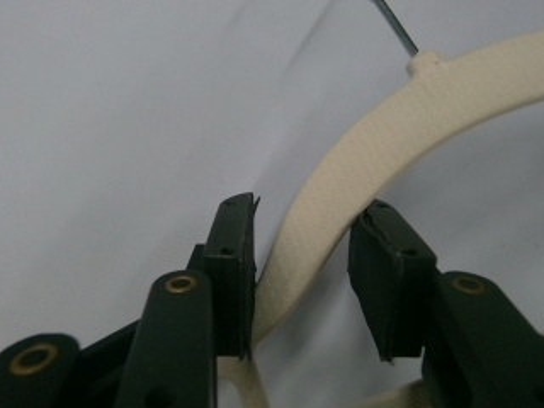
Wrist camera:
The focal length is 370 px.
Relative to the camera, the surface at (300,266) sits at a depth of 3 inches.
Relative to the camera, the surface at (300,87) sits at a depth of 6 inches.
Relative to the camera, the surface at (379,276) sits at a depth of 3 inches.
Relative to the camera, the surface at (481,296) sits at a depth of 3 inches.
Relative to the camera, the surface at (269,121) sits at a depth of 6 inches.
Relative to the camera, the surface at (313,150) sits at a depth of 5 inches.
